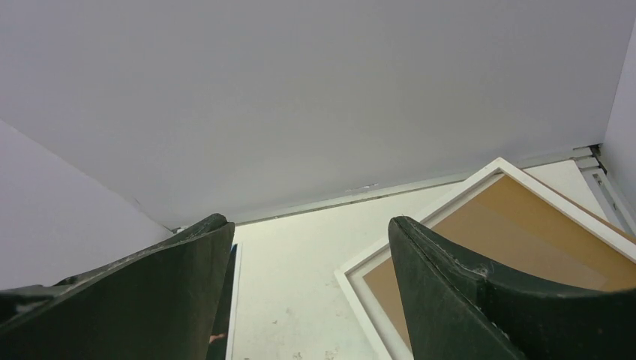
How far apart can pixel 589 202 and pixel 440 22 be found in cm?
43.1

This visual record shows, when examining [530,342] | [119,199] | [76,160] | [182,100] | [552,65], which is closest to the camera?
[530,342]

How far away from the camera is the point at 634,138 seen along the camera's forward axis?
53.5 centimetres

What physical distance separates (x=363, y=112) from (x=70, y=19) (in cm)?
54.6

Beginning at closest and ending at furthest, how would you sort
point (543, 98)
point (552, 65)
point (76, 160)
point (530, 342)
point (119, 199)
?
point (530, 342)
point (552, 65)
point (543, 98)
point (76, 160)
point (119, 199)

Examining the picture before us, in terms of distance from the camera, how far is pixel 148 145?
78.5 cm

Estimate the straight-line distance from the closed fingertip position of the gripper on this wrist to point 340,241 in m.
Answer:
0.640

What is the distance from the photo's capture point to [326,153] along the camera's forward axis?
75.1cm

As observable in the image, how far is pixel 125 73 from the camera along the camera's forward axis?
2.064ft

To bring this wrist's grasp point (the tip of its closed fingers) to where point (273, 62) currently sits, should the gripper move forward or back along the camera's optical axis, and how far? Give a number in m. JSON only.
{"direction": "forward", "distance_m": 0.434}

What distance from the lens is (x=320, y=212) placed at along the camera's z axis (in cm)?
85.8

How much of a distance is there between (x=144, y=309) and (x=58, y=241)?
944 millimetres

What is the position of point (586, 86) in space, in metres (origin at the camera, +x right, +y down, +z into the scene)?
(0.476, -0.163, 0.563)

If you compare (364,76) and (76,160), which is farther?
(76,160)

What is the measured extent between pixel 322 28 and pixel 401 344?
22.11 inches

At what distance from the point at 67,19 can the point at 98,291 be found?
68.9 centimetres

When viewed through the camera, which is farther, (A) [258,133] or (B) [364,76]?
(A) [258,133]

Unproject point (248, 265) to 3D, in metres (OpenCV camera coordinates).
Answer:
(-0.175, 0.226, 0.850)

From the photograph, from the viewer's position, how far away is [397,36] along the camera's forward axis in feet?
1.727

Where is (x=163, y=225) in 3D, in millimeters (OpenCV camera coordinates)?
(-511, 154, 1085)

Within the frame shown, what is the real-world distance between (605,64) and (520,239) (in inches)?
12.73

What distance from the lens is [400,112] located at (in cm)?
64.5

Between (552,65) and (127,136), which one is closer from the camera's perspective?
(552,65)

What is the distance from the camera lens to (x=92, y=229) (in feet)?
2.875

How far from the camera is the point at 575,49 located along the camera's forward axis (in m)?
0.515

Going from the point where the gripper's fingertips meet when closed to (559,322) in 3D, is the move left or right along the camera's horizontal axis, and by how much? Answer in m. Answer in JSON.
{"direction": "right", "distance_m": 0.040}

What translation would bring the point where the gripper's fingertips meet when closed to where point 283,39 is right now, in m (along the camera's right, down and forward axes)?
(-0.052, -0.255, 0.399)
